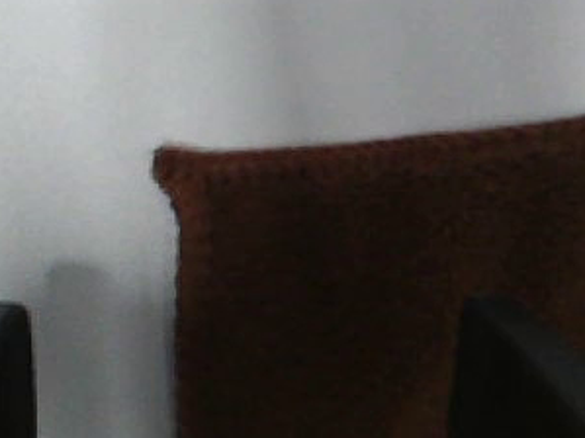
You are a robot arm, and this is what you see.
- Point (10, 143): more than 11 centimeters from the lens or not? Answer yes or no.
- Yes
- I want to know how far point (53, 319) is from the camera. I need it in cm. Round it.
- 15 centimeters
- From this vantage point, how far off is point (394, 173)? I need it in cm. Round it.
- 15 centimeters
- How far does point (53, 319) sit from point (306, 190)? I need it in cm. Round it.
- 4 centimeters
- depth from camera for point (306, 190)
I need it in cm. Round it.
- 15 centimeters
- How far away does point (75, 360) sit from the point where this was shot? I need it in cm. Round it.
- 15 centimeters
- Estimate depth: point (529, 302). I need it in cm. Round it.
- 15 centimeters
- Depth of point (180, 202) from the viewer? I need it in cm. Round it.
- 15 centimeters
